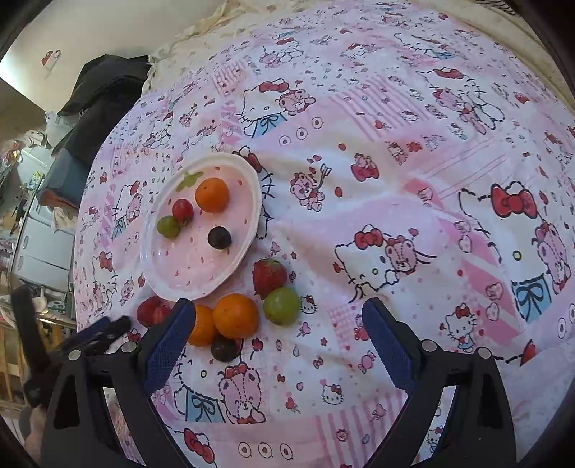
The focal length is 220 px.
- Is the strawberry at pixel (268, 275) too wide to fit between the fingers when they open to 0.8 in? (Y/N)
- Y
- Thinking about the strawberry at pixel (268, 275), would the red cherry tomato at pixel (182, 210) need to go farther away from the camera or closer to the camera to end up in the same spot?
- Closer
